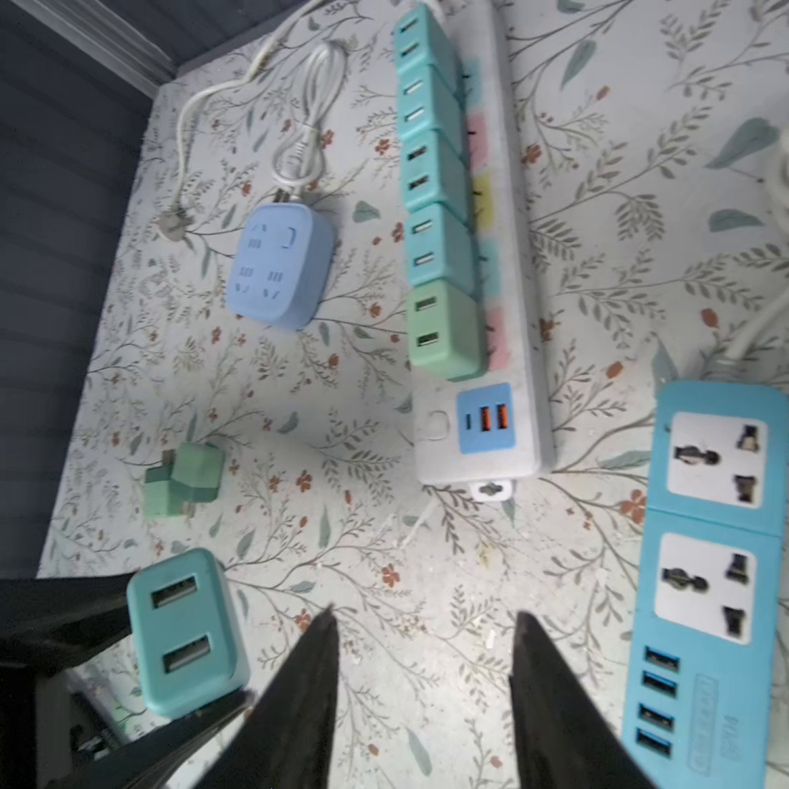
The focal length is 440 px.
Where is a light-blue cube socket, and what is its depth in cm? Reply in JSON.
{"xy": [436, 239], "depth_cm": 23.0}
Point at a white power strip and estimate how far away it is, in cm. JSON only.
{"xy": [489, 469], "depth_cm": 24.2}
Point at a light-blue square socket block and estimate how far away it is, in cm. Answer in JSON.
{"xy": [187, 639], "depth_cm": 13.1}
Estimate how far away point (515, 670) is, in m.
0.091
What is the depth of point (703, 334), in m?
0.224
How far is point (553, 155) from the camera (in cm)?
28.5
